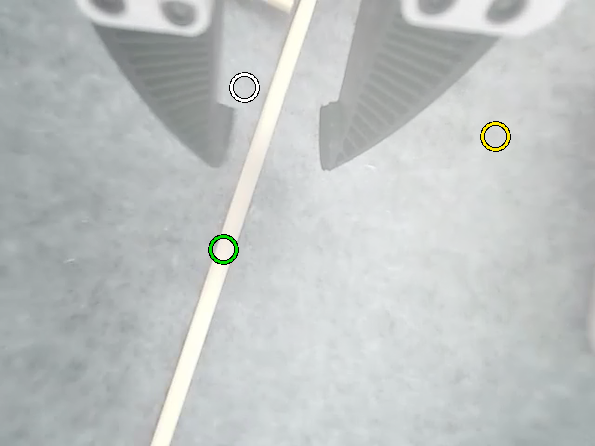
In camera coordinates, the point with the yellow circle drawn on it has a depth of 0.153 metres.
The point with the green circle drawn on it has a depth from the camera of 0.137 metres.
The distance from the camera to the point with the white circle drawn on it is 0.146 metres.
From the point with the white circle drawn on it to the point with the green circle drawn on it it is 0.056 metres.
